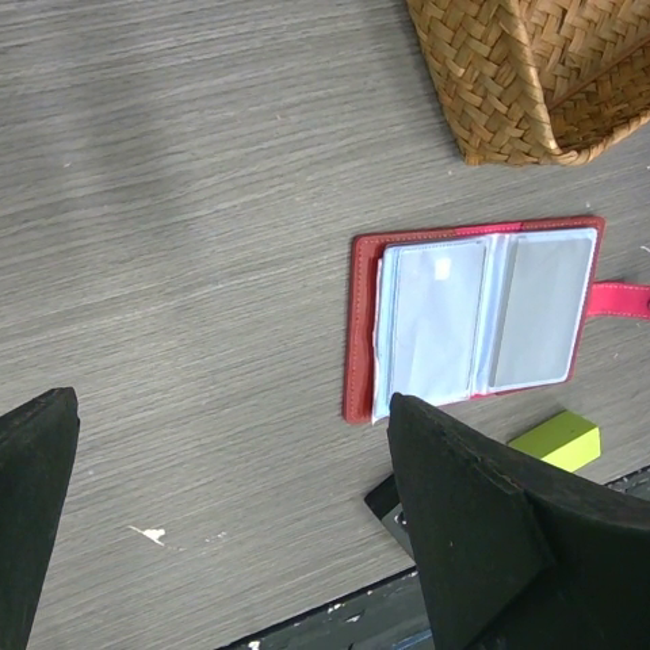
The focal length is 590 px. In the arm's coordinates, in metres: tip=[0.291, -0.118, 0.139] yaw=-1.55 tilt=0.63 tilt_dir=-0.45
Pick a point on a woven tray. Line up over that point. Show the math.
Woven tray: at (558, 71)
Spot straight below the gripper: (144, 284)
Offset right in the picture ≈ 0.213 m
Offset up in the picture ≈ 0.096 m
Picture right, in the arm's axes = (cos(yaw), sin(yaw)) = (cos(-1.55), sin(-1.55)) = (0.021, -1.000)
Picture up, in the arm's axes = (-sin(yaw), cos(yaw)) = (1.000, 0.021)
Move = offset right × picture right + offset up × picture up = 0.213 × (0.021, -1.000) + 0.096 × (1.000, 0.021) = (0.100, -0.211) m
Goal = tip + move = (0.291, -0.118) + (0.100, -0.211) = (0.391, -0.329) m
Length of the move = √(0.100² + (-0.211)²) = 0.233 m
Lined up before the move (within 0.02 m)? 0.233 ≥ 0.02, so no
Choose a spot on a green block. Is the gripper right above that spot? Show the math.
Green block: at (562, 440)
Spot straight below the gripper: (144, 284)
Offset right in the picture ≈ 0.252 m
Offset up in the picture ≈ -0.116 m
Picture right, in the arm's axes = (cos(yaw), sin(yaw)) = (cos(-1.55), sin(-1.55)) = (0.021, -1.000)
Picture up, in the arm's axes = (-sin(yaw), cos(yaw)) = (1.000, 0.021)
Move = offset right × picture right + offset up × picture up = 0.252 × (0.021, -1.000) + (-0.116) × (1.000, 0.021) = (-0.111, -0.254) m
Goal = tip + move = (0.291, -0.118) + (-0.111, -0.254) = (0.180, -0.372) m
Length of the move = √((-0.111)² + (-0.254)²) = 0.277 m
Lined up (within 0.02 m)? 0.277 ≥ 0.02, so no
